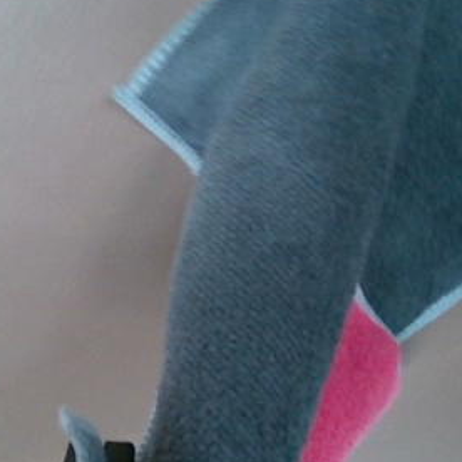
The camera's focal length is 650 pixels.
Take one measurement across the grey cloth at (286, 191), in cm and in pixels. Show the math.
True size ≈ 15.5 cm
Endpoints: (155, 52), (416, 329)
Size in the image = √((416 − 155)² + (329 − 52)²) = 381 px
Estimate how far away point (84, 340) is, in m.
0.287
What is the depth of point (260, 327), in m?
0.149
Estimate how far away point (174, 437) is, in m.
0.147
